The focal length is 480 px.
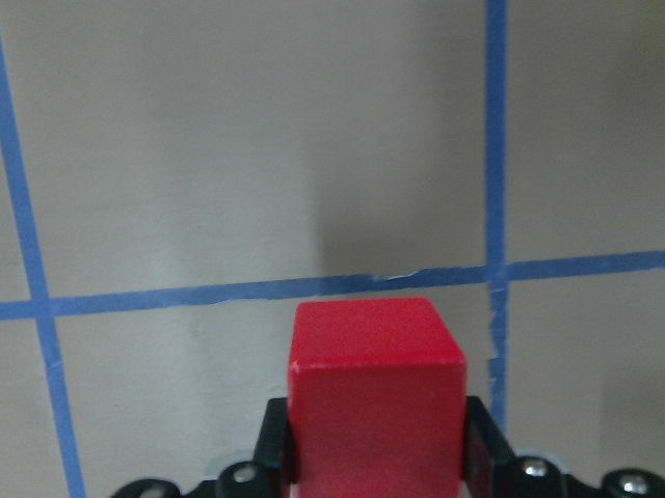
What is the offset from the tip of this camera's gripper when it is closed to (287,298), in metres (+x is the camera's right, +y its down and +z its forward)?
(-0.038, -0.033, 0.093)

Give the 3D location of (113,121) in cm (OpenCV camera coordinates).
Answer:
(-10.9, -6.3, 23.6)

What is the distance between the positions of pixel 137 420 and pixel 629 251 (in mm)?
277

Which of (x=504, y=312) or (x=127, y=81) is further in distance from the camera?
(x=504, y=312)

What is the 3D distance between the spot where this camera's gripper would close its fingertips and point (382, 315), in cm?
3.6

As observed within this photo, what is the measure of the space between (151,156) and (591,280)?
0.23m

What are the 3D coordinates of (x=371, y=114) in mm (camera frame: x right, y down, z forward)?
(18, -66, 234)

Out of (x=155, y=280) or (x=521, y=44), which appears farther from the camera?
(x=155, y=280)

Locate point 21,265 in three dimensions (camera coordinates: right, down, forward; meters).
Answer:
(-0.164, 0.007, 0.251)

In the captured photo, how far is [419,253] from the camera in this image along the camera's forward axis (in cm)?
24.7

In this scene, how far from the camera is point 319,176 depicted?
0.789ft

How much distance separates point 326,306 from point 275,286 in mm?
84

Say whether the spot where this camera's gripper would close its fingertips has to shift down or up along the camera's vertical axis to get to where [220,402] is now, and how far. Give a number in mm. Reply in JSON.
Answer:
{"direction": "down", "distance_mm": 26}

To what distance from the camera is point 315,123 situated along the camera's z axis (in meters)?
0.23

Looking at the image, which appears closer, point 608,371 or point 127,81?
point 127,81

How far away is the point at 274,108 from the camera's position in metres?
0.23

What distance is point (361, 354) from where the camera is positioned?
0.444 ft

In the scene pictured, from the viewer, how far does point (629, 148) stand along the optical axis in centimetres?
23.6

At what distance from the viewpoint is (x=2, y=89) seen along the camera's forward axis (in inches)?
9.21

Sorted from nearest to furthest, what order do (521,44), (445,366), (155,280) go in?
(445,366), (521,44), (155,280)

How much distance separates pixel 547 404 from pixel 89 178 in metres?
0.27

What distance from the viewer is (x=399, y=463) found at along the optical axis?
5.37 inches

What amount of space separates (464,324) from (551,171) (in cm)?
8.8

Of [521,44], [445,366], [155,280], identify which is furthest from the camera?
[155,280]

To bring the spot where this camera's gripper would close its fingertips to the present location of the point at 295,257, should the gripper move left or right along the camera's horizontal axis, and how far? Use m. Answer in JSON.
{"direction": "left", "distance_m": 0.033}

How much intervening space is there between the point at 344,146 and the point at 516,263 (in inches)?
4.19

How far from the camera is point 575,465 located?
0.885 ft
